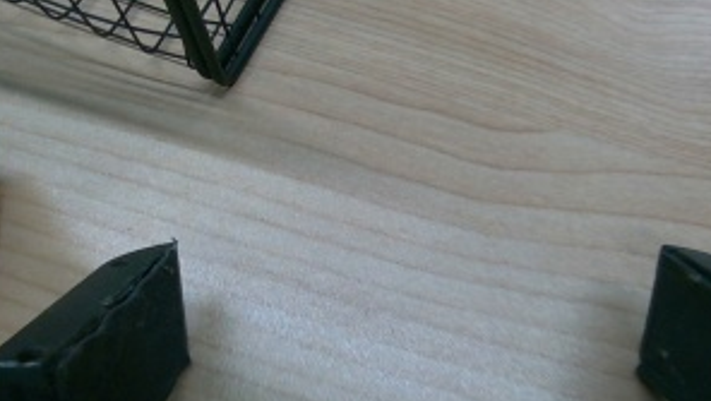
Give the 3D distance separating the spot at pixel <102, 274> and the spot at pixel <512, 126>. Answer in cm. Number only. 8.9
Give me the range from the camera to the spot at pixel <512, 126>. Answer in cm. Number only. 12.0
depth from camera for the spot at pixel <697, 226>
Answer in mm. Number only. 107
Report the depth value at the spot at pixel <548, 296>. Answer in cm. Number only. 10.2
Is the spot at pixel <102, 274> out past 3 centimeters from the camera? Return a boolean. True
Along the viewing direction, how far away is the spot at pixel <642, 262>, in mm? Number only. 104
